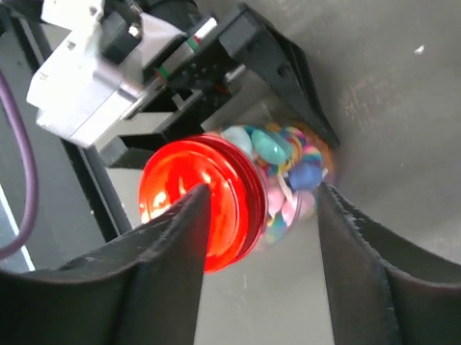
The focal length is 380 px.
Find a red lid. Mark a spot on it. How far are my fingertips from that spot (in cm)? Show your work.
Where the fingertips would meet: at (264, 193), depth ≈ 14.9 cm
Red lid: at (198, 160), depth ≈ 17.0 cm
Forward = object depth - fingertip depth = 17.0 - 14.9 = 2.1 cm
Right of the fingertips ≈ -3.0 cm
Down from the fingertips ≈ -1.2 cm
Total distance = √(forward² + right² + down²) = √(2.1² + (-3.0)² + (-1.2)²) = 3.9 cm
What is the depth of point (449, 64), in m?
0.245
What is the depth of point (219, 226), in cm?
16.5
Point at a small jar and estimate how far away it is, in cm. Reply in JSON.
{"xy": [230, 160], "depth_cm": 16.5}
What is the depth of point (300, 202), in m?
0.225
